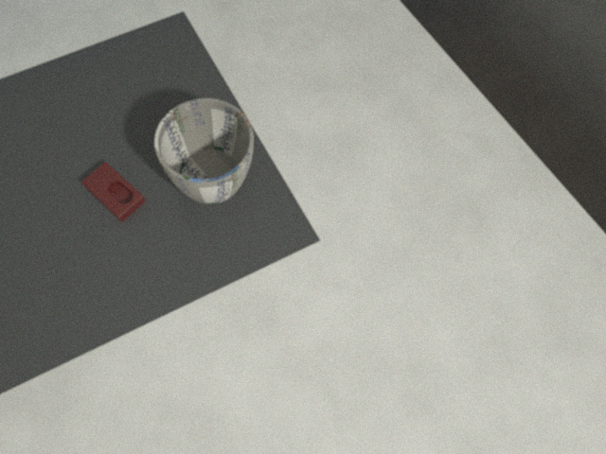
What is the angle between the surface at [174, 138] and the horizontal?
Approx. 81 deg
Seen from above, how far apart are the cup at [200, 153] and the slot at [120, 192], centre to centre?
Approx. 9.7 cm
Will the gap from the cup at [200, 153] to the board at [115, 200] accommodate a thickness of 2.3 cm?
Yes
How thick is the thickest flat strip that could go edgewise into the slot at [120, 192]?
Approx. 1.7 cm
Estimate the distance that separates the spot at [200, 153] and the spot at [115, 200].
Approx. 10.5 cm
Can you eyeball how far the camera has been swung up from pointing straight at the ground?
Approx. 24 deg
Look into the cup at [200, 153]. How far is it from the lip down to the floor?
Approx. 7.0 cm
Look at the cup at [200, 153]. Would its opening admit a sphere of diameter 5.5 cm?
Yes
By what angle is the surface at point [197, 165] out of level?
Approx. 0 deg
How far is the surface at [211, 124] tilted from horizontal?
Approx. 80 deg
